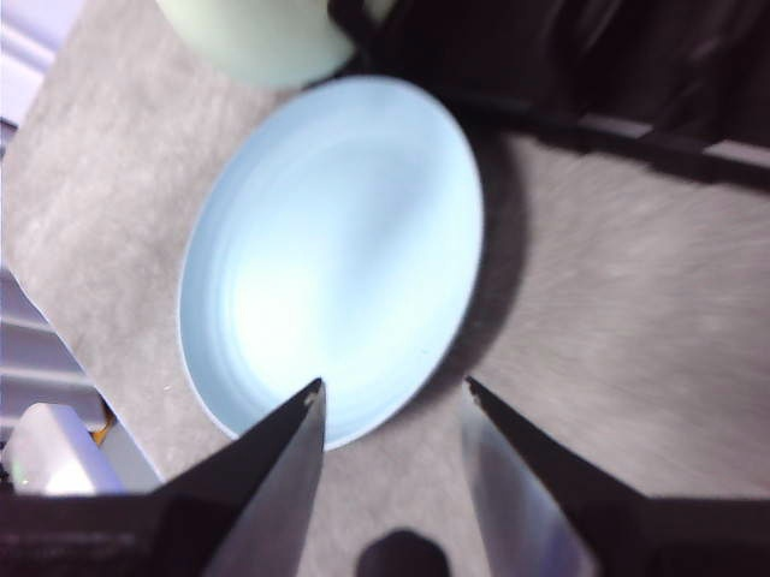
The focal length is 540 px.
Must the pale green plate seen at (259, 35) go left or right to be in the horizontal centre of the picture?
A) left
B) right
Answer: B
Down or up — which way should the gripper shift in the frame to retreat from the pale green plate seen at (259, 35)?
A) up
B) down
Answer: B
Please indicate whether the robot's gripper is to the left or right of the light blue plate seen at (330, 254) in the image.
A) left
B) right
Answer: B
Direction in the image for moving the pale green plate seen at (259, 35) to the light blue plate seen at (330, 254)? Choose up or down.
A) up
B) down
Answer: B
